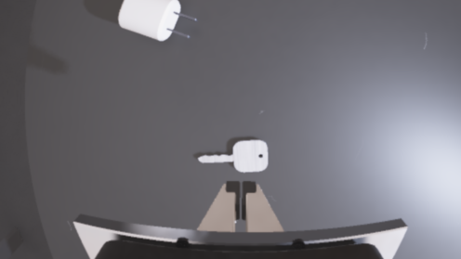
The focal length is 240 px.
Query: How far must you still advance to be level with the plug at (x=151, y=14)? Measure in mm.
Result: The plug at (x=151, y=14) is 53 mm ahead.
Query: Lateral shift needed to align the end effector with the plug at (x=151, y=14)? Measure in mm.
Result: About 59 mm left.
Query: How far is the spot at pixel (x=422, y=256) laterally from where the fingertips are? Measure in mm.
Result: Close to 274 mm right.
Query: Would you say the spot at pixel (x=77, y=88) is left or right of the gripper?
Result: That's left.
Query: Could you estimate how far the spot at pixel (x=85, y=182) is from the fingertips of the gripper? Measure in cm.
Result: 19.1 cm from the fingertips.
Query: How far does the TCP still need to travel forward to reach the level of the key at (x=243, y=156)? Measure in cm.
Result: Something like 7.6 cm.
